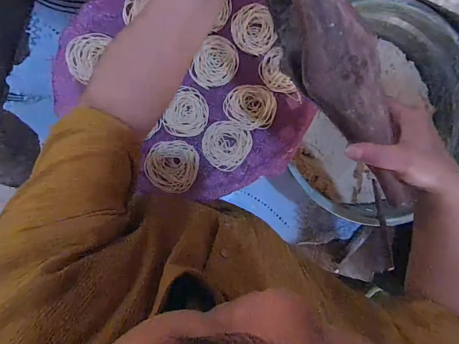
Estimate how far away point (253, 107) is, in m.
0.431
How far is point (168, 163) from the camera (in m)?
0.415
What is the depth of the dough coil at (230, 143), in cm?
43.4
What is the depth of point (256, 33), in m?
0.436
